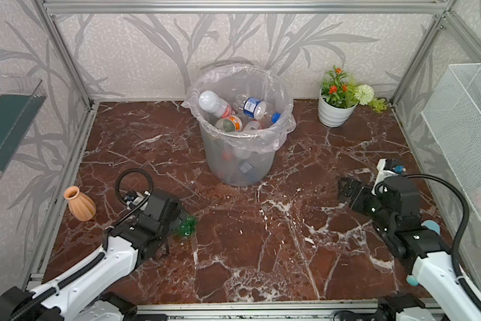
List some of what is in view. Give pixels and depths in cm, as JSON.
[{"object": "green bottle yellow cap", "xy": [190, 226], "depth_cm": 87.6}, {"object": "white bottle red cap", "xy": [209, 101], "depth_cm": 87.2}, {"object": "terracotta ribbed vase", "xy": [83, 207], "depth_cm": 87.5}, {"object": "clear plastic bin liner", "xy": [227, 82], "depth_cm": 93.6}, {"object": "grey mesh waste bin", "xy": [238, 164], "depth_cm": 91.8}, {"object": "potted plant white pot", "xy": [330, 116], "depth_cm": 109.4}]
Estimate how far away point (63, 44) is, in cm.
104.5
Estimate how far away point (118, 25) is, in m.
1.027
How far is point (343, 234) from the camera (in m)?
0.904
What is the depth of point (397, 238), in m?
0.605
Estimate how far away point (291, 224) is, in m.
0.923
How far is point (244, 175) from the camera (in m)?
0.954
